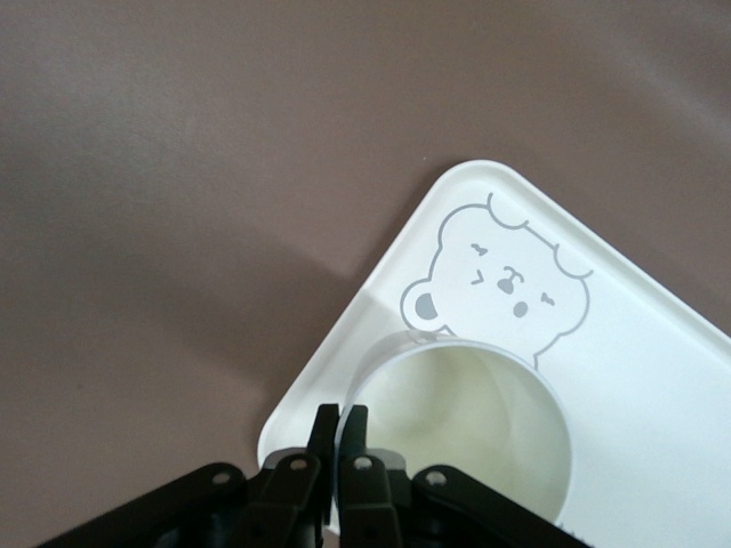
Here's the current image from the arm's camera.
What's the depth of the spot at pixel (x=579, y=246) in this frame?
25.9 centimetres
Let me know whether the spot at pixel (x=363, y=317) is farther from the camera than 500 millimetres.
no
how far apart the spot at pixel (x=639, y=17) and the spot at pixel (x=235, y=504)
32.3 centimetres
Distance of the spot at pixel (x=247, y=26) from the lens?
24.1 centimetres
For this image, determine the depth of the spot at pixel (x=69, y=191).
23.6 centimetres
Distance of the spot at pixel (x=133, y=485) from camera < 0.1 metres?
no
